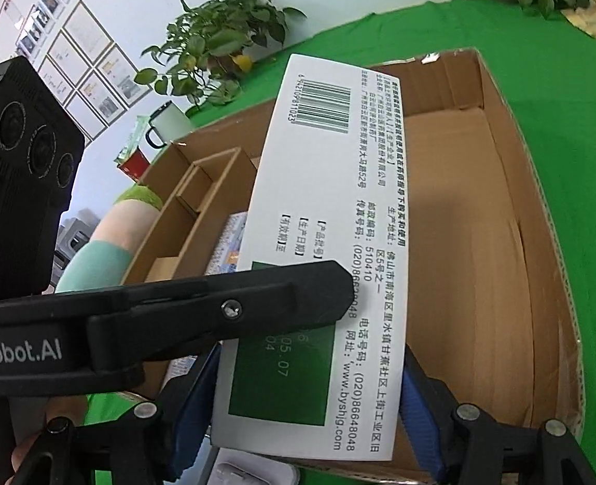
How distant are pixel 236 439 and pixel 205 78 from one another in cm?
92.9

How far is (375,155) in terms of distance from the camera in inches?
5.20

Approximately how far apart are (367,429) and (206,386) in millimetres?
54

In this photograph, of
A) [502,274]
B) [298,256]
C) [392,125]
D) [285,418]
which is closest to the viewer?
[285,418]

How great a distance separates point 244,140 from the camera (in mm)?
397

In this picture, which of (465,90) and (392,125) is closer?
(392,125)

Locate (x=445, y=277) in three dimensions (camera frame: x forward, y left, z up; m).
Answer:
(0.186, -0.093, -0.021)

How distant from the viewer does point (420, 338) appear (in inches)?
6.73

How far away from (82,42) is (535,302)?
5.267ft

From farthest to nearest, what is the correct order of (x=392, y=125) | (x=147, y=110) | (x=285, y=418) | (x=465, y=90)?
(x=147, y=110) > (x=465, y=90) > (x=392, y=125) > (x=285, y=418)

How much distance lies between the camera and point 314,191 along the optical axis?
0.402ft

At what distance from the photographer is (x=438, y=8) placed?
599 mm

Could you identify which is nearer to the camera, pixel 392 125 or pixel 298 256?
pixel 298 256

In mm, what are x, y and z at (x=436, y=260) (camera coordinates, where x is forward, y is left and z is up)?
(196, -91, -11)

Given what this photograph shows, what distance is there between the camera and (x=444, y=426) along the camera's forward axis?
0.220ft

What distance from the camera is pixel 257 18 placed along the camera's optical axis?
28.76 inches

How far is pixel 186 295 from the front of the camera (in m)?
0.077

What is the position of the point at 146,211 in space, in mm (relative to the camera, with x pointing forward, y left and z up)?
(305, 157, 34)

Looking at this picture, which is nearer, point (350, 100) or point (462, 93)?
point (350, 100)

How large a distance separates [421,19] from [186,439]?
2.686 feet

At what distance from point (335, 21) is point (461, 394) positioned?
992 millimetres

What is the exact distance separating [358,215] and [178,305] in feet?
0.246

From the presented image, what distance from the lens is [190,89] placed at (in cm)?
74.6
